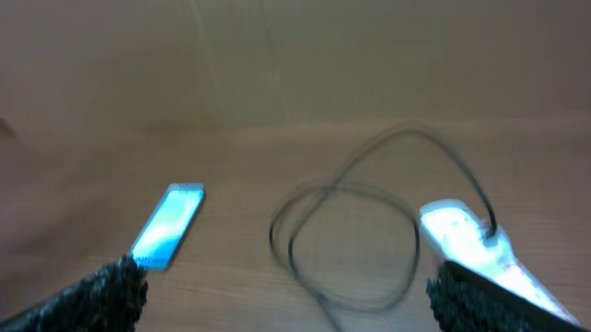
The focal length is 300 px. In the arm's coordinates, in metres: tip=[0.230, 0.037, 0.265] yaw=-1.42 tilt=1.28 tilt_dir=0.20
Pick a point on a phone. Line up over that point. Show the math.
Phone: at (157, 244)
Where the gripper would land: below the picture
Offset right in the picture ≈ -0.254 m
Offset up in the picture ≈ 0.214 m
Picture right, in the arm's axes = (cos(yaw), sin(yaw)) = (cos(-1.42), sin(-1.42)) = (0.150, -0.989)
Picture up, in the arm's axes = (-sin(yaw), cos(yaw)) = (0.989, 0.150)
Move = offset right × picture right + offset up × picture up = -0.254 × (0.150, -0.989) + 0.214 × (0.989, 0.150) = (0.174, 0.283) m
Target = tip + move = (0.230, 0.037) + (0.174, 0.283) = (0.404, 0.320) m
Length of the move = √(0.174² + 0.283²) = 0.332 m
Lined up before the move (within 0.02 m)? 0.332 ≥ 0.02, so no
